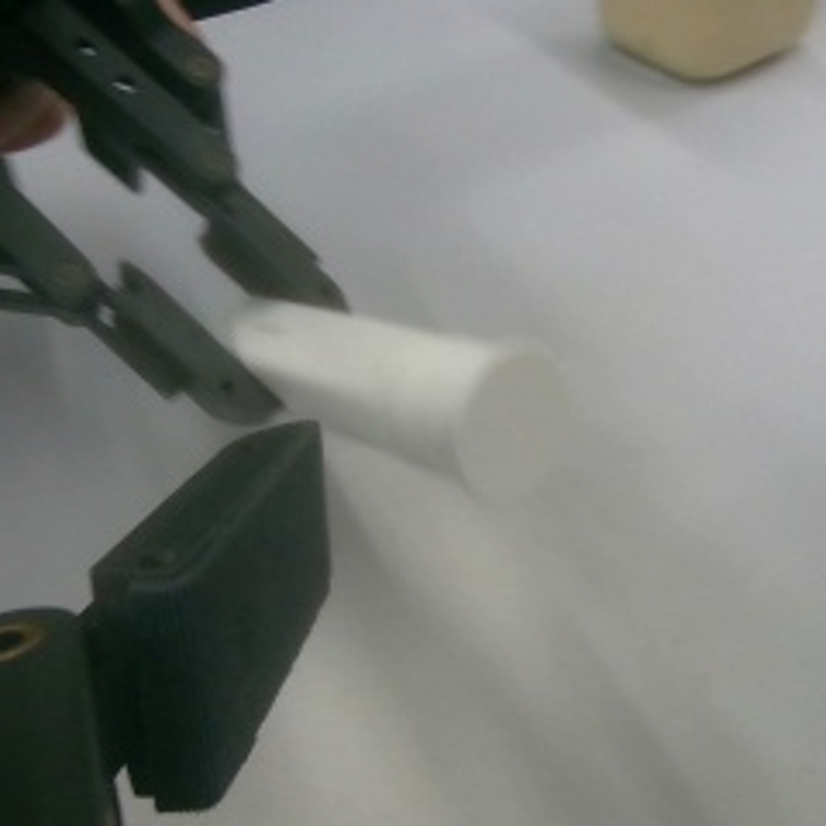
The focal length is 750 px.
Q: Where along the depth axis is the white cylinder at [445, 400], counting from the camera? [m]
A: 0.124
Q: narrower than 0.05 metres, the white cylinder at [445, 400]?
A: Yes.
